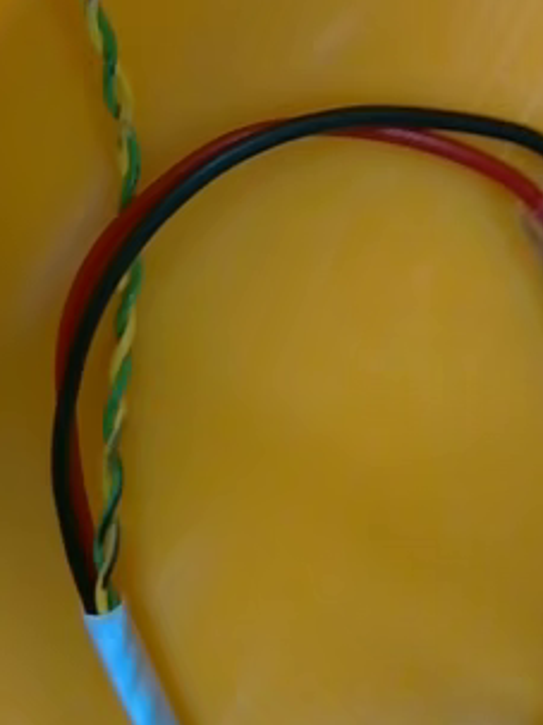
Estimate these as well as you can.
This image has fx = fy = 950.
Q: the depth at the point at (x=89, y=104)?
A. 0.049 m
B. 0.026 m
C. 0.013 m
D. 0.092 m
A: D. 0.092 m
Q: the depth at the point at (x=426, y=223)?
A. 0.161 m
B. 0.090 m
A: B. 0.090 m
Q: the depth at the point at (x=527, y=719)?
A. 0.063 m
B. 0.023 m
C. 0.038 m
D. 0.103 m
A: D. 0.103 m
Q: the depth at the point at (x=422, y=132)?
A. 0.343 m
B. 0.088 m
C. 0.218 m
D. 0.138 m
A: B. 0.088 m
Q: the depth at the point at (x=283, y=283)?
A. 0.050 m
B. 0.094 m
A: B. 0.094 m
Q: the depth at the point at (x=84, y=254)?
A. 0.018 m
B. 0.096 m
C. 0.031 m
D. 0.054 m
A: B. 0.096 m
